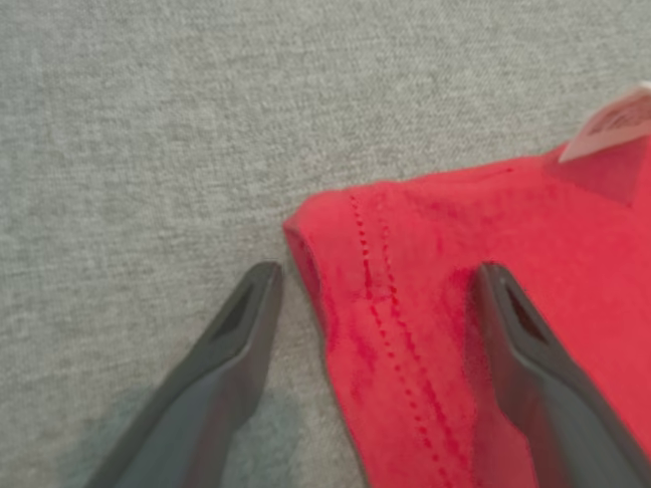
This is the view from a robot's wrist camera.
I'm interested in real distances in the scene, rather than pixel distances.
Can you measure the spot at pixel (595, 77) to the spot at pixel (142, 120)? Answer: About 11.1 centimetres
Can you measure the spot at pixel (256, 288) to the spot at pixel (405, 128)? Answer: About 5.0 centimetres
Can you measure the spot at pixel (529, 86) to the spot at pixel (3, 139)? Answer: About 11.5 centimetres
